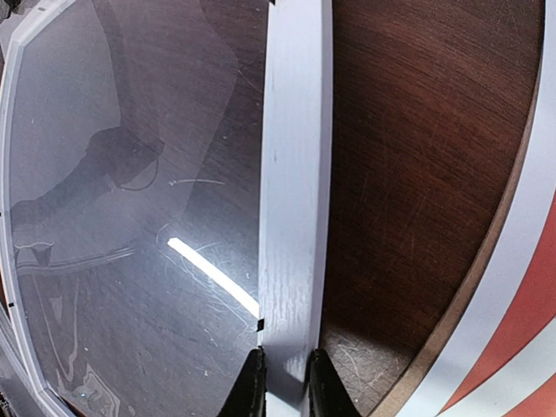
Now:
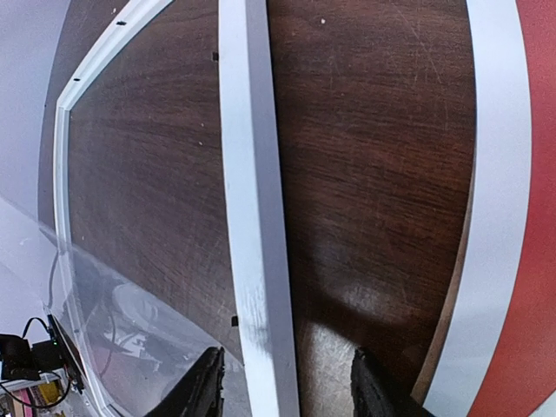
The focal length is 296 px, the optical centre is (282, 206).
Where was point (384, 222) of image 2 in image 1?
[460, 118]
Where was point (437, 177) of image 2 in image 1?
[506, 96]
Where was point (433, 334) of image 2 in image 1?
[486, 231]
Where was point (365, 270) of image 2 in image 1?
[436, 158]
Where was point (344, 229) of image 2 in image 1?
[422, 116]
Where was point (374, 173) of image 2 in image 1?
[457, 76]
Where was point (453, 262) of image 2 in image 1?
[510, 167]
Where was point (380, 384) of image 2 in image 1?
on the gripper
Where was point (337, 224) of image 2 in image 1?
[416, 110]
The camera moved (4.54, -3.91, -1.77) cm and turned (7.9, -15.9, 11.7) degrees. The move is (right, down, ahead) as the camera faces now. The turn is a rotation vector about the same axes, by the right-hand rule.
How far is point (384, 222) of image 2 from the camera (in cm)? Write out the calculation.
Same point in image 1: (460, 118)
Lens distortion: too large to triangulate
Estimated depth: about 8.9 cm
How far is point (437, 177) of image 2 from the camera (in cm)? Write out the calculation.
Same point in image 1: (506, 96)
Lens distortion: too large to triangulate
Estimated depth: about 7.9 cm
